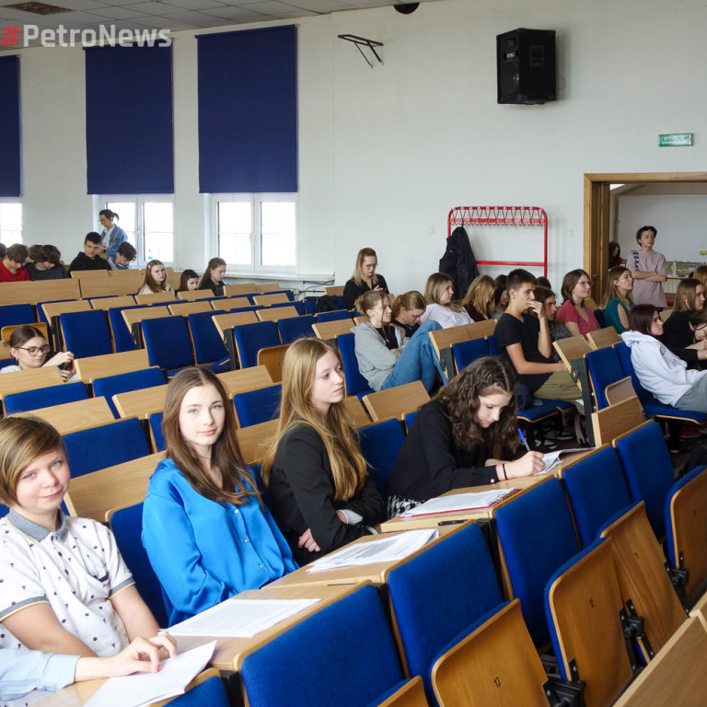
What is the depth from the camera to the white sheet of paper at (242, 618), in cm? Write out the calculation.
Edge pixels: (165, 630), (319, 600)
Actual span parallel to the image plane ≈ 33.5 cm
Apparent span = √((319 − 165)² + (630 − 600)²) = 157 px
Focal length ≈ 830 px
Distance = focal length × actual span ÷ apparent span = 830 × 33.5 ÷ 157 = 177.1 cm
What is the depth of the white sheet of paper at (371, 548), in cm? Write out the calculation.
Edge pixels: (307, 568), (435, 538)
Actual span parallel to the image plane ≈ 34.7 cm
Apparent span = √((435 − 307)² + (568 − 538)²) = 131 px
Distance = focal length × actual span ÷ apparent span = 830 × 34.7 ÷ 131 = 219.9 cm
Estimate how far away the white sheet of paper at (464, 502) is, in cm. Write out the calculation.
Edge pixels: (400, 513), (501, 501)
Actual span parallel to the image plane ≈ 31.1 cm
Apparent span = √((501 − 400)² + (513 − 501)²) = 102 px
Distance = focal length × actual span ÷ apparent span = 830 × 31.1 ÷ 102 = 253.1 cm
